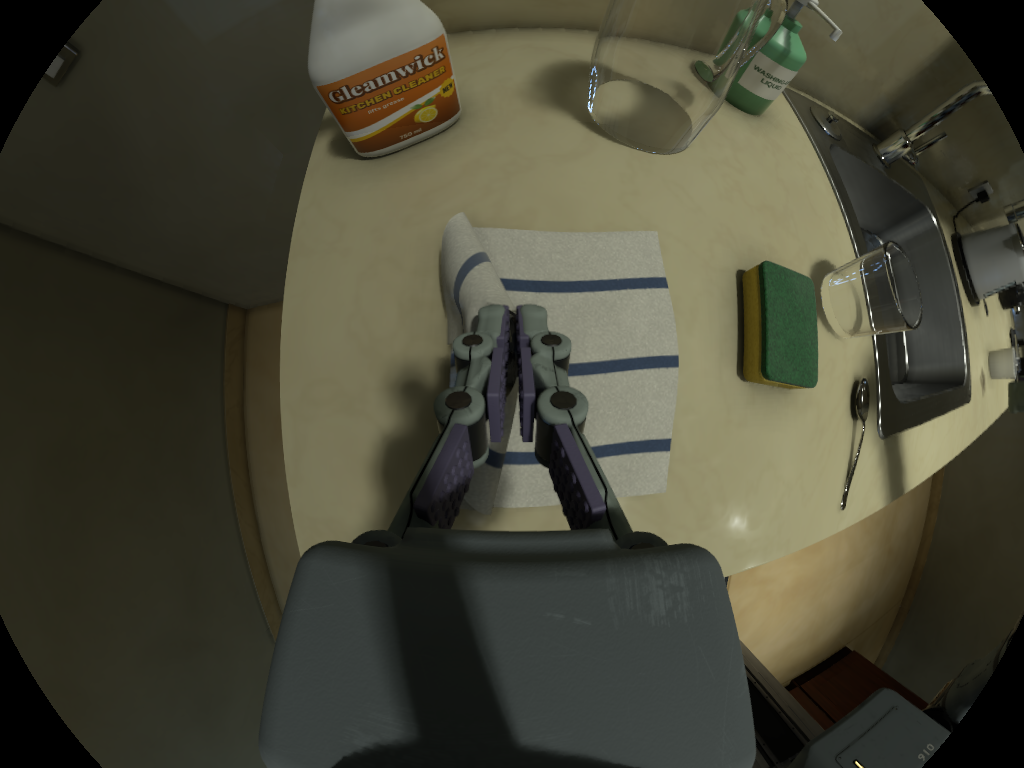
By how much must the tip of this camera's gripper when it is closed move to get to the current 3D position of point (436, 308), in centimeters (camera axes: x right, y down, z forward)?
(-5.4, -3.9, 9.6)

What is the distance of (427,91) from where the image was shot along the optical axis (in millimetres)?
187

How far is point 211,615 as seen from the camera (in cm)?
70.9

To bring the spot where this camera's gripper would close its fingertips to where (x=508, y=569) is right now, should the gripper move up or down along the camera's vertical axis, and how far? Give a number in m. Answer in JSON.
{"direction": "down", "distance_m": 0.044}

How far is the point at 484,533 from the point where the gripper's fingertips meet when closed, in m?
0.093

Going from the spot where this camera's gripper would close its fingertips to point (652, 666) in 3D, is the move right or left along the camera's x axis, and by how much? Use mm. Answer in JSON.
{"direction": "right", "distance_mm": 19}

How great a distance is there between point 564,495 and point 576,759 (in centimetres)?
6.9

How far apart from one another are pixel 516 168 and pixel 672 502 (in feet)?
0.954

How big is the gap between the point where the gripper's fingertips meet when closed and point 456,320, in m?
0.073

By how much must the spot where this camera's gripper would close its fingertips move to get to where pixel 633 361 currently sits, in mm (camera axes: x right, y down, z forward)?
(86, 0, 90)

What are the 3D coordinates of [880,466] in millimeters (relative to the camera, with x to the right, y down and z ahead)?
(433, 97, 217)

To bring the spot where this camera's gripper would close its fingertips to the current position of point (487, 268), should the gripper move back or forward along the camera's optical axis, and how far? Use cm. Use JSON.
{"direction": "forward", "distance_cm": 3.8}

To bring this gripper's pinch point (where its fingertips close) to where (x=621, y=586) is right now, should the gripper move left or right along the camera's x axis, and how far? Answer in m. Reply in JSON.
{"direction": "right", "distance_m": 0.016}

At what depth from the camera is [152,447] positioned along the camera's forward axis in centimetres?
65.3

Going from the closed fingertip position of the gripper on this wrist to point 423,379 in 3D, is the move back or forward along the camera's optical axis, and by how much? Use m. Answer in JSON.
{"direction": "forward", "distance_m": 0.093}

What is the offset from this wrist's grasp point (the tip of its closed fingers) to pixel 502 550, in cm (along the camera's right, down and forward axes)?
(-0.2, 4.4, -8.7)

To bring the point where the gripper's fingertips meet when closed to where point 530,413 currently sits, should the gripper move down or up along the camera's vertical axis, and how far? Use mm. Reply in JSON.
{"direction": "down", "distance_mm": 25}

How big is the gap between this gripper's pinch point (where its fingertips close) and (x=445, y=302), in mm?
100

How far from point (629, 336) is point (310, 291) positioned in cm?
25.4

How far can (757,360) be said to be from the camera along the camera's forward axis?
0.207 metres
